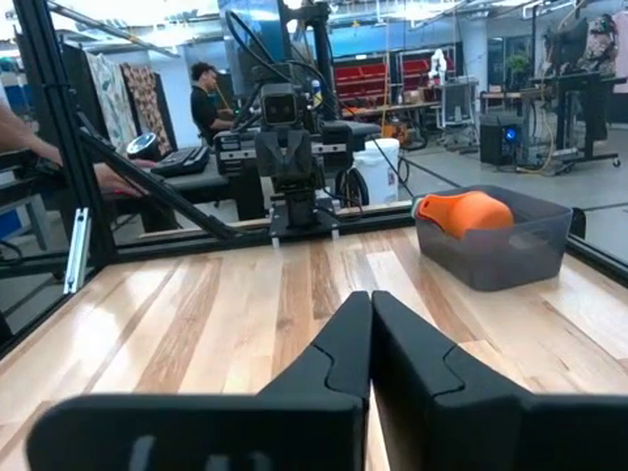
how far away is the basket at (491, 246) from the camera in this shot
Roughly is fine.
Estimated at 49 centimeters.
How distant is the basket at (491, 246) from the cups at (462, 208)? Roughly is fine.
Approximately 9 centimeters.
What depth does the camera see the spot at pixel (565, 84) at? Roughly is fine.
Its depth is about 445 centimeters.
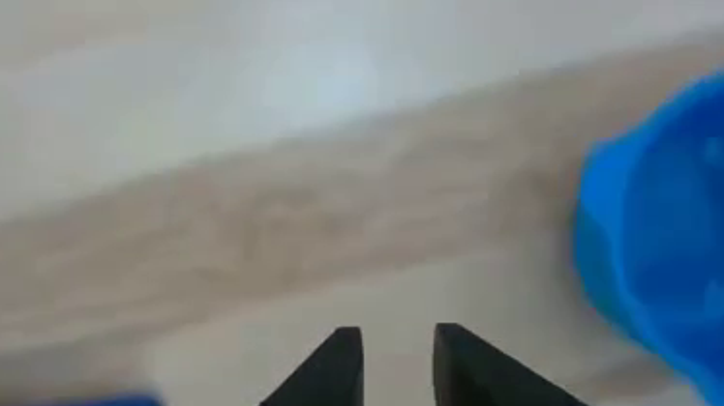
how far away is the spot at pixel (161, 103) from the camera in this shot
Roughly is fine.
Estimated at 21 centimeters.
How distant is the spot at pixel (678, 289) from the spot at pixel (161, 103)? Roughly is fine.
Approximately 17 centimeters.
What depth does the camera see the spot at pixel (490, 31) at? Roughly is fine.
Its depth is about 20 centimeters.
